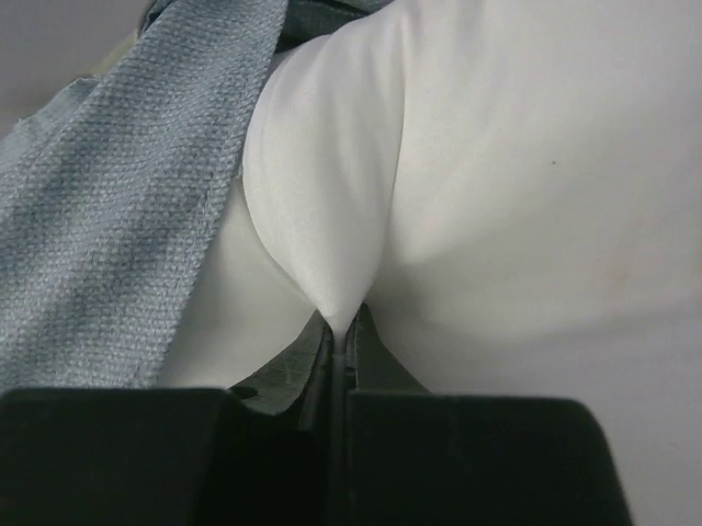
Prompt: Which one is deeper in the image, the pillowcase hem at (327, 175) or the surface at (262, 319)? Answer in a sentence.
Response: From the camera's viewpoint, the farther of the surface at (262, 319) and the pillowcase hem at (327, 175) is the surface at (262, 319).

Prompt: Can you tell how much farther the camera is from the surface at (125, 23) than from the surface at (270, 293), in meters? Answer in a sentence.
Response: The distance from the camera to the surface at (125, 23) exceeds that to the surface at (270, 293) by 0.282 m.

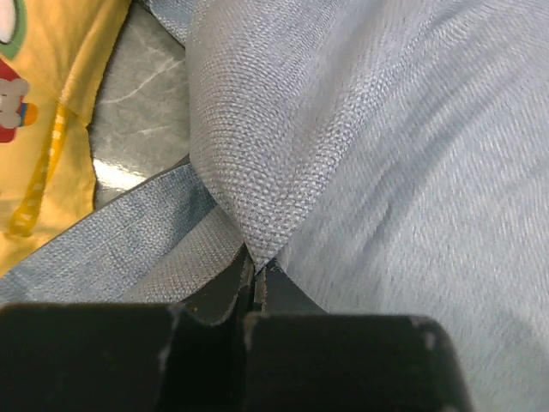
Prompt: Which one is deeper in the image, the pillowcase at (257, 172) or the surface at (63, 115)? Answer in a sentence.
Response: From the camera's viewpoint, the farther of the surface at (63, 115) and the pillowcase at (257, 172) is the surface at (63, 115).

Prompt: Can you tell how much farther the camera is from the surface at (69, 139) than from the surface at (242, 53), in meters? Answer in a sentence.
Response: The distance from the camera to the surface at (69, 139) exceeds that to the surface at (242, 53) by 0.062 m.

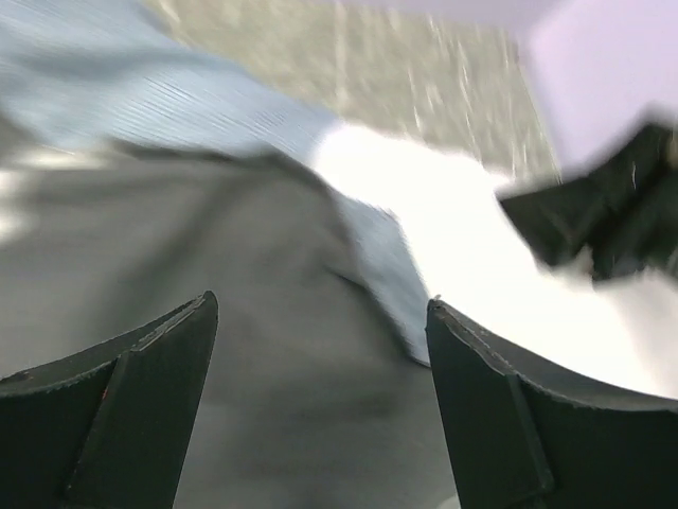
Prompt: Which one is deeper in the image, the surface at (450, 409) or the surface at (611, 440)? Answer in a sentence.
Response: From the camera's viewpoint, the farther of the surface at (611, 440) and the surface at (450, 409) is the surface at (450, 409).

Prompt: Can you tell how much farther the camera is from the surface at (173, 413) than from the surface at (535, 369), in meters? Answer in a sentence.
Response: The distance from the camera to the surface at (173, 413) exceeds that to the surface at (535, 369) by 0.027 m.

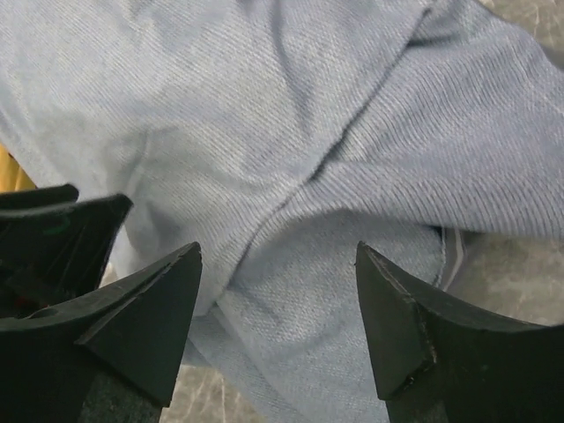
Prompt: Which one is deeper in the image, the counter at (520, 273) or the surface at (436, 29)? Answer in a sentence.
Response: From the camera's viewpoint, the farther of the surface at (436, 29) and the counter at (520, 273) is the counter at (520, 273).

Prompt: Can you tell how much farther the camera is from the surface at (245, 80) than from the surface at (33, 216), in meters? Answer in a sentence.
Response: The distance from the camera to the surface at (245, 80) exceeds that to the surface at (33, 216) by 0.030 m.

